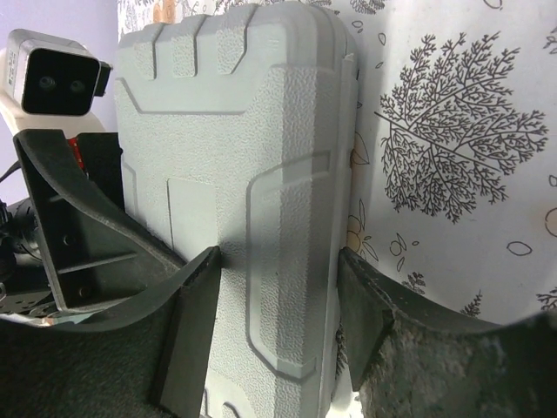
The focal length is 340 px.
Compared with the spot at x=352, y=295, is the spot at x=77, y=299 closer to the camera? Answer: No.
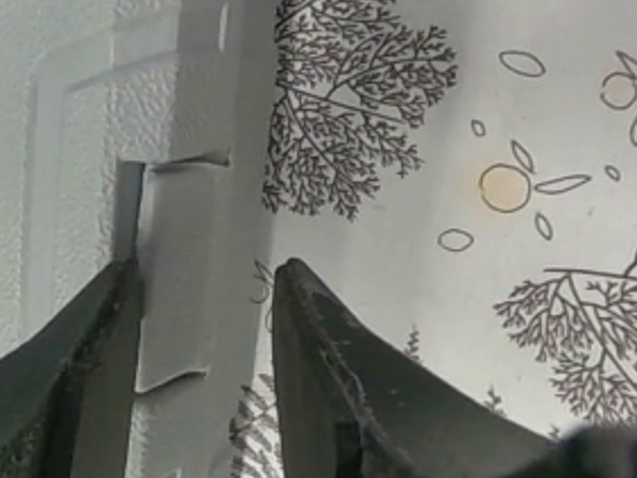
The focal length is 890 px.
Compared with the spot at x=404, y=372, is the spot at x=619, y=295 closer to the camera? Answer: No.
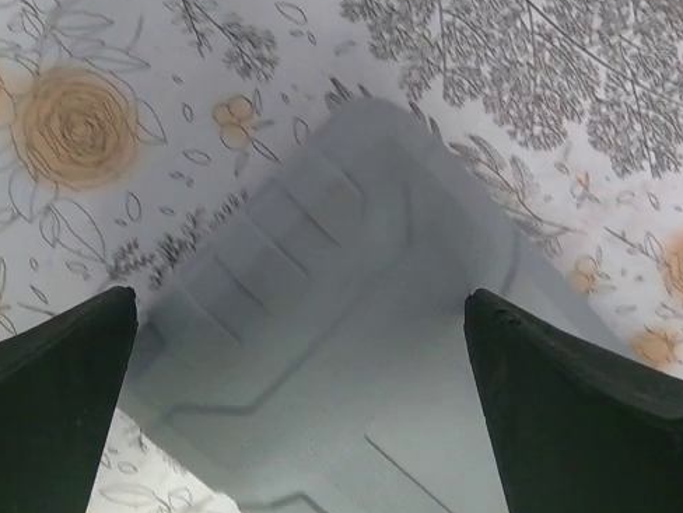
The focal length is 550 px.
Compared with the spot at x=392, y=28, is the spot at x=357, y=381 closer to the camera? Answer: Yes.
